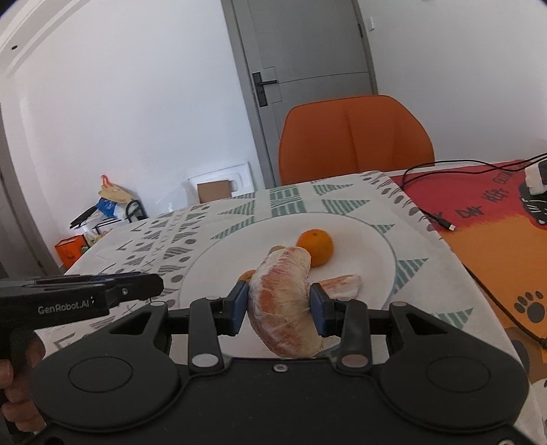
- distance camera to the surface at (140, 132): 1.58 m
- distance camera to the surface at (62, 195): 1.74 m
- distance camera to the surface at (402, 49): 0.95 m
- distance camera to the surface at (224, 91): 1.48 m
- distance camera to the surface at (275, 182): 1.77 m
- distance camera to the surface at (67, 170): 1.64 m
